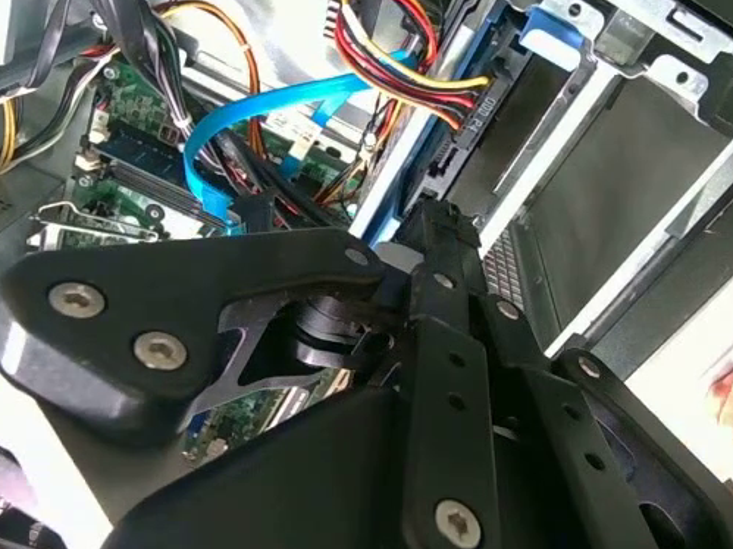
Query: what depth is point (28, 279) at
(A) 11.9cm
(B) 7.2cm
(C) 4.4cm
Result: B
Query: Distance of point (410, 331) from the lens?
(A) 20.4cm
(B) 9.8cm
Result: B
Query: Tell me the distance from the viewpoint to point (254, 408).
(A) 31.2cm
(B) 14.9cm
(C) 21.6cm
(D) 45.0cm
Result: D
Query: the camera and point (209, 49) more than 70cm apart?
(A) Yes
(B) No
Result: B
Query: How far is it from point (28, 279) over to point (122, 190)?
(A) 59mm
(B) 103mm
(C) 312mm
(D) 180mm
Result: C
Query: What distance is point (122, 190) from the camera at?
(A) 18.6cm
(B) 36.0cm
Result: B
